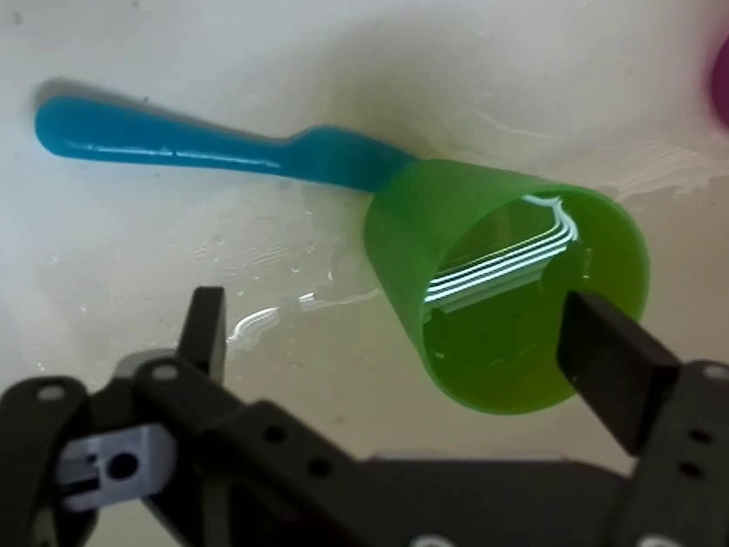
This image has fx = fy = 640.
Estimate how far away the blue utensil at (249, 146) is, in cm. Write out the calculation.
Physical span ≈ 14.4 cm
Endpoints: (34, 122), (407, 165)
Span in pixels = √((407 - 34)² + (165 - 122)²) = 375 px
Depth = focal length × physical span / span in pixels = 640 × 14.4 / 375 = 24.6 cm
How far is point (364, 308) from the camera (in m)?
0.281
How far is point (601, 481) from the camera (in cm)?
9.1
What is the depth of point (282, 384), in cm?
28.5
